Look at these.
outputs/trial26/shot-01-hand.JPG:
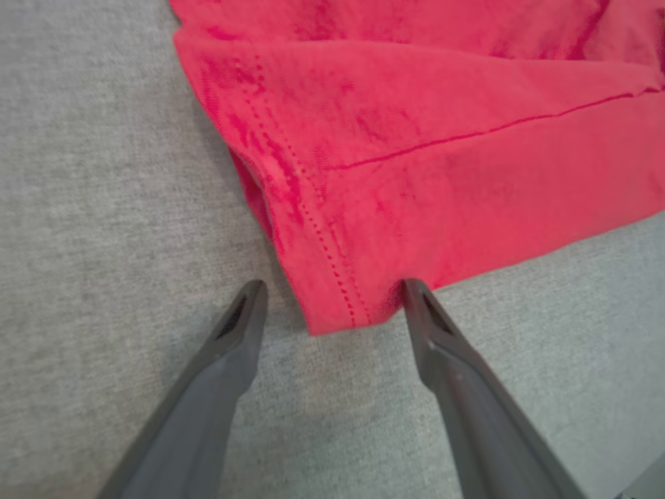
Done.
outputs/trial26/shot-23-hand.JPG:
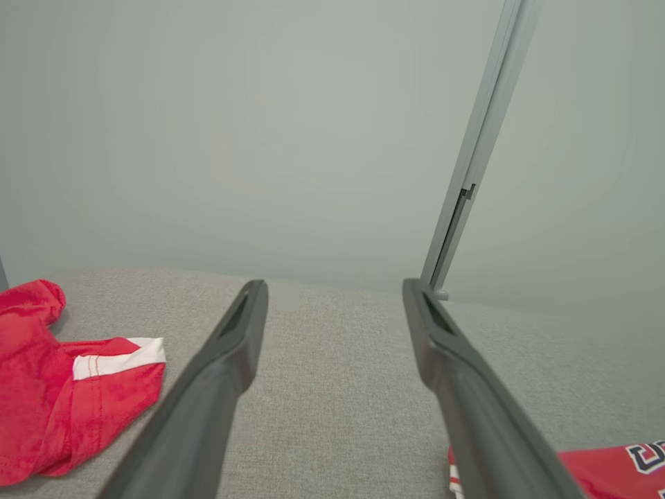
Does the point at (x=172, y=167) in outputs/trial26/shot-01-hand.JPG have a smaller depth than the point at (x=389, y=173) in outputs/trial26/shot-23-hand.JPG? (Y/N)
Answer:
Y.
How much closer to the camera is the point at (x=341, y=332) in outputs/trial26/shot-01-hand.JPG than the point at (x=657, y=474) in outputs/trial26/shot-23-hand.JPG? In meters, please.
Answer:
0.112
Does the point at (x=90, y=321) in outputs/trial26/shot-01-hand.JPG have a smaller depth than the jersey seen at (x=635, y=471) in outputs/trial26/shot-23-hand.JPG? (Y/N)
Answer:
Y.
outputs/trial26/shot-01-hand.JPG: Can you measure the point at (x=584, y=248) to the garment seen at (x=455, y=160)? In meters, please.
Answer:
0.096
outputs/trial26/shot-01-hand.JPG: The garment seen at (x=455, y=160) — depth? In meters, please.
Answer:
0.118
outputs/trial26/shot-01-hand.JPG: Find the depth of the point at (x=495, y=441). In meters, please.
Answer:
0.056
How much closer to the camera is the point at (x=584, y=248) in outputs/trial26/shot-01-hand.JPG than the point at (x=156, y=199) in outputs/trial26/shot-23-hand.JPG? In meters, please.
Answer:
0.538
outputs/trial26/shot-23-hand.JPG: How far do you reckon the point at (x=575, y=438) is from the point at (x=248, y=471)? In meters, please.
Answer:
0.288
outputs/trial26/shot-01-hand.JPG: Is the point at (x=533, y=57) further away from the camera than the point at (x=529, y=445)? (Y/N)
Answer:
Y.
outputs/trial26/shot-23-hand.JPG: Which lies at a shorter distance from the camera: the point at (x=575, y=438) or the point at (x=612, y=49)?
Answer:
point at (x=575, y=438)
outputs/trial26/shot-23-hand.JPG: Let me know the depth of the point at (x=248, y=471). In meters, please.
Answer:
0.225
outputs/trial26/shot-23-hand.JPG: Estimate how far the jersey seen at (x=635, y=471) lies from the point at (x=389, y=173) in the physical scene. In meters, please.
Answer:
0.583
